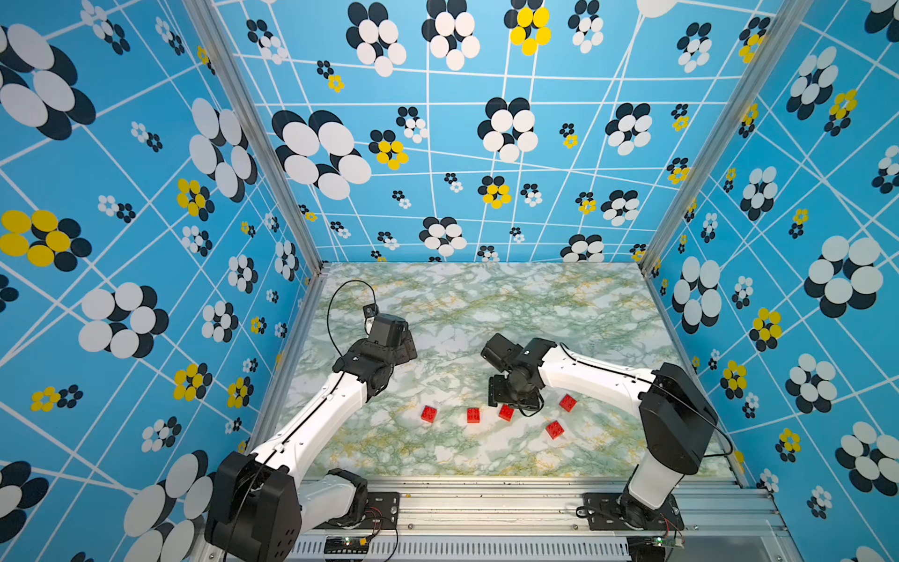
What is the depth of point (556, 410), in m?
0.899
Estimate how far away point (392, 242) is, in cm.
120.1
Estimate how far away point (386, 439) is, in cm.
85.5
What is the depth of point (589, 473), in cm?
80.3
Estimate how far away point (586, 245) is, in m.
1.211
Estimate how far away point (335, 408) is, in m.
0.513
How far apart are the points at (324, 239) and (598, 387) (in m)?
0.994
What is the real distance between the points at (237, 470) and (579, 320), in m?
0.936
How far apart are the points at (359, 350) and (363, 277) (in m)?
0.492
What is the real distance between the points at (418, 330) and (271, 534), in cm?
68.9
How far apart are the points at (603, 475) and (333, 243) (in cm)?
105.8
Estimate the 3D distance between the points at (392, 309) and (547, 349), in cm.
61.4
